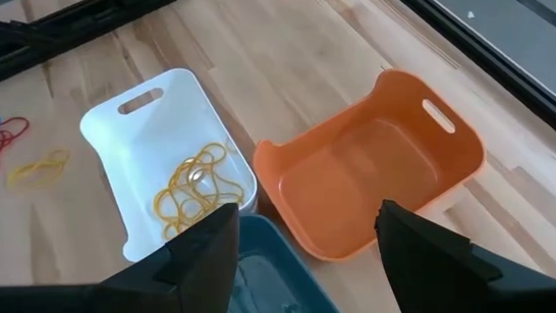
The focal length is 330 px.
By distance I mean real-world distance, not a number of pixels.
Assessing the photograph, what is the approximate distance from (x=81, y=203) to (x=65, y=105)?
16.8cm

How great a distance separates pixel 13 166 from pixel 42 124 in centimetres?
6.8

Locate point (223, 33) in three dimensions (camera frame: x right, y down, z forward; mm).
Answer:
(-87, -196, 528)

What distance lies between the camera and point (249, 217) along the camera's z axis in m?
0.30

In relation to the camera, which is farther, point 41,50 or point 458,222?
point 41,50

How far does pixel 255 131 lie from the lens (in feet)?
1.44

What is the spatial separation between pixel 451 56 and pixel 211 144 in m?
0.36

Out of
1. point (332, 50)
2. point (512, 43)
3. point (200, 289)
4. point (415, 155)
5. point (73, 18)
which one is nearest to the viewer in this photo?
point (200, 289)

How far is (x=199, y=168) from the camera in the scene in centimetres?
41.7

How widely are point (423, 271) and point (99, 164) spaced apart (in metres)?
0.45

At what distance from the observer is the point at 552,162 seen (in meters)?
0.38

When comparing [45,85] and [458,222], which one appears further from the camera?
[45,85]

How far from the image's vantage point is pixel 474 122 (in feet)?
1.36

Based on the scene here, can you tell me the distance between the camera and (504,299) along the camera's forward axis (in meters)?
0.05

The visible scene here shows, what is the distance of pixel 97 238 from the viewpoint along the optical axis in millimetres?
392

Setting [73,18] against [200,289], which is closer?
[200,289]

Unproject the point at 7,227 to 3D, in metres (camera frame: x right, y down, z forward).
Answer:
(-0.335, 0.088, 0.409)

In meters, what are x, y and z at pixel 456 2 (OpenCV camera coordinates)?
(0.948, -0.816, 1.736)

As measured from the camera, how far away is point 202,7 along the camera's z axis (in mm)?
560

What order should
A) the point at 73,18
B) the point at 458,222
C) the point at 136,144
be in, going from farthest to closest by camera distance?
the point at 73,18 > the point at 136,144 > the point at 458,222

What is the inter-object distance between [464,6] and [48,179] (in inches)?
78.25

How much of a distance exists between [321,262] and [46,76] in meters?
0.50

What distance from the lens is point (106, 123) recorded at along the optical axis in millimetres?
393
